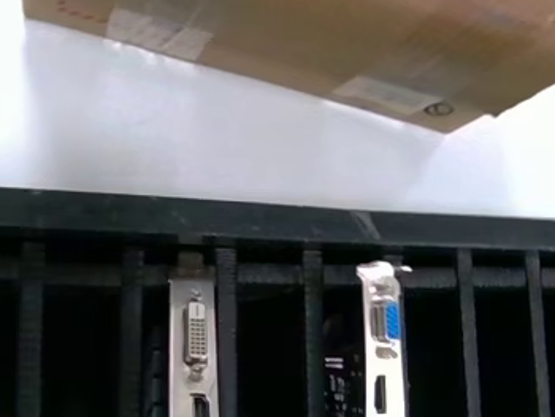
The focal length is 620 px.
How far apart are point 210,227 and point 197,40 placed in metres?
0.182

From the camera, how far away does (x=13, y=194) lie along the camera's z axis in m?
0.222

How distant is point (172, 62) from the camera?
1.345ft

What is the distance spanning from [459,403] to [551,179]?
27.7cm

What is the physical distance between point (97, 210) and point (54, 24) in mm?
206

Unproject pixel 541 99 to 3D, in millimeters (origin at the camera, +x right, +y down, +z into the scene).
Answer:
(207, -86, 525)

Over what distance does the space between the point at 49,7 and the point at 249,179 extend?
0.162 meters

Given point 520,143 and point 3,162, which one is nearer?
point 3,162

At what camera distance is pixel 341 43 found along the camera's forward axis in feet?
1.221

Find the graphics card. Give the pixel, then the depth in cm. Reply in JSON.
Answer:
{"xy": [195, 403], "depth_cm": 24.1}

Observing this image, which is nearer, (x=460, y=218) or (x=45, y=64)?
(x=460, y=218)

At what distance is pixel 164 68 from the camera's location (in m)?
0.407

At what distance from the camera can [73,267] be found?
239 mm

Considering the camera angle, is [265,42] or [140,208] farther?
[265,42]

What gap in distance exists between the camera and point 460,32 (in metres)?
0.345

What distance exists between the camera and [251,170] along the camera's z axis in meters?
0.413

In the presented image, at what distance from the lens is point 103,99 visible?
387 mm

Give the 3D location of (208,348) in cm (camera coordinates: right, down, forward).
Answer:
(-2.8, 5.7, 24.9)
